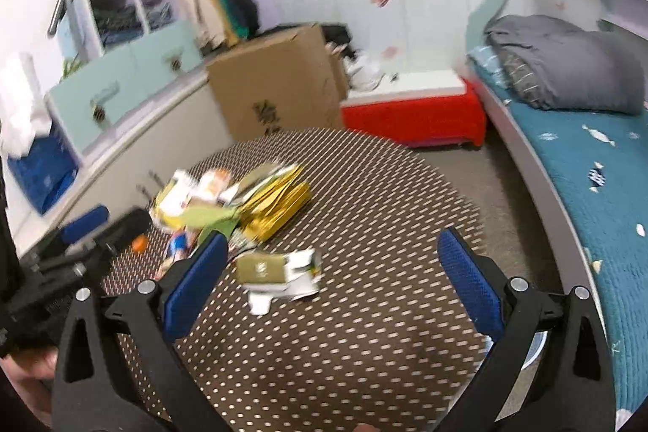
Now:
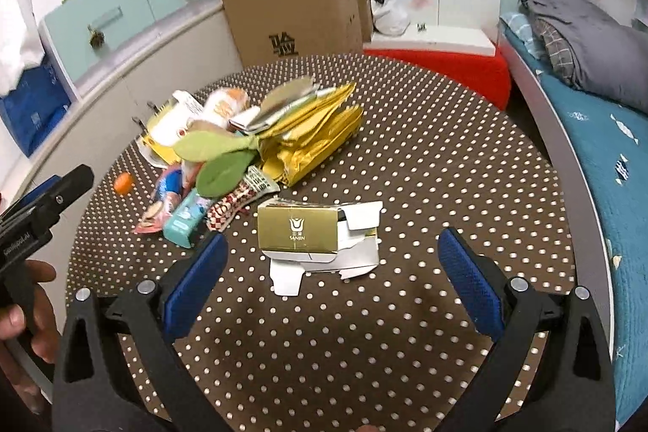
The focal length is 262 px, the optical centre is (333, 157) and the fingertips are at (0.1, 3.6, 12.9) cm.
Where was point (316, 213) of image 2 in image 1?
[272, 259]
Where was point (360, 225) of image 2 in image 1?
[298, 264]
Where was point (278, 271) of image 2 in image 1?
[255, 299]
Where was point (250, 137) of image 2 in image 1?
[232, 210]
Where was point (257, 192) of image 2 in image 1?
[240, 248]
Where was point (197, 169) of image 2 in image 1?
[197, 233]
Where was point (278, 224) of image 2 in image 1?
[250, 267]
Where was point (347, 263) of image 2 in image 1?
[297, 290]
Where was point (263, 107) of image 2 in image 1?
[240, 186]
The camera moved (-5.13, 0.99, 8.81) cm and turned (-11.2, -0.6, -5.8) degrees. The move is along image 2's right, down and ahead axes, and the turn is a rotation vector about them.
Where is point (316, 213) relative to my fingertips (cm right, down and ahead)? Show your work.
In image 1: (272, 259)
Lens distortion: too large to triangulate
Depth ≈ 15.1 cm
Right of the camera = (x - centre x) × depth / focal length = (316 - 333) × 15.1 / 262 = -1.0 cm
Down from the camera = (y - centre y) × depth / focal length = (213 - 157) × 15.1 / 262 = 3.2 cm
From the fingertips = (right, down, depth) - fingertips = (-1.0, 3.2, 15.1) - (0.1, 3.6, 12.9) = (-1.1, -0.4, 2.2) cm
Would closing now pinch that exact spot? no
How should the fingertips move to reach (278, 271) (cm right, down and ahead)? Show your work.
In image 1: (255, 299)
Lens distortion: too large to triangulate
Depth ≈ 16.4 cm
Right of the camera ≈ -3.8 cm
Down from the camera ≈ 7.8 cm
From the fingertips = (right, down, depth) - fingertips = (-3.8, 7.8, 16.4) - (0.1, 3.6, 12.9) = (-3.9, 4.2, 3.5) cm
Would closing now pinch that exact spot? no
